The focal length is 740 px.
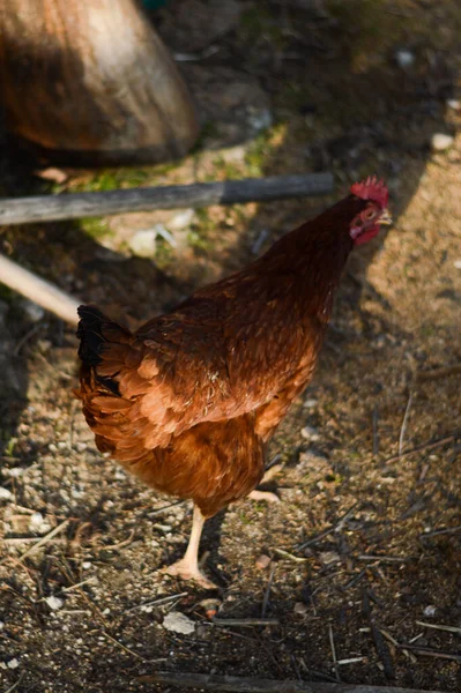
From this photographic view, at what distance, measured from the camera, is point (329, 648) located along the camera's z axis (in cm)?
265

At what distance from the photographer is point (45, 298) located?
126 inches

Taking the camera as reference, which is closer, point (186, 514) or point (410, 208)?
point (186, 514)

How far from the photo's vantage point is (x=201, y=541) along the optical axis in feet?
9.92

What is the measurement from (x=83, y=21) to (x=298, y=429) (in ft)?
7.49

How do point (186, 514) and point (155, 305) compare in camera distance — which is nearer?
point (186, 514)

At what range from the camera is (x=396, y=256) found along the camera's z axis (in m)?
4.12

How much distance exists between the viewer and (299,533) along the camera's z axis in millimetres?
3055

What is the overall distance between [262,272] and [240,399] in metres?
0.55

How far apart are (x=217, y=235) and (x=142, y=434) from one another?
1.86 m

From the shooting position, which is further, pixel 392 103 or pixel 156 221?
pixel 392 103

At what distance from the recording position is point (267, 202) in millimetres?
4180

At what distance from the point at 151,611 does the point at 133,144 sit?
2.45 meters

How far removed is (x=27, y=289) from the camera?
3188 mm

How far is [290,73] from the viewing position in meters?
4.89

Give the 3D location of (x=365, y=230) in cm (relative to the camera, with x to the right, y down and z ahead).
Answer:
(56, -48, 304)

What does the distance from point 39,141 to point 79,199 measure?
71 cm

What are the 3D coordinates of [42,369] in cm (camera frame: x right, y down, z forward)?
(-87, 10, 342)

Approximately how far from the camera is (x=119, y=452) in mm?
2467

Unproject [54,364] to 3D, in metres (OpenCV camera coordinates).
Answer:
(-0.82, 0.08, 3.46)

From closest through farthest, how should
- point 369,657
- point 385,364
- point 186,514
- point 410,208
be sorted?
point 369,657 < point 186,514 < point 385,364 < point 410,208

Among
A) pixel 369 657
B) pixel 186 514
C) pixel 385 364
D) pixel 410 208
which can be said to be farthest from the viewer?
pixel 410 208

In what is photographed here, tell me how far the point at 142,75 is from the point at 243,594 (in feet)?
8.71
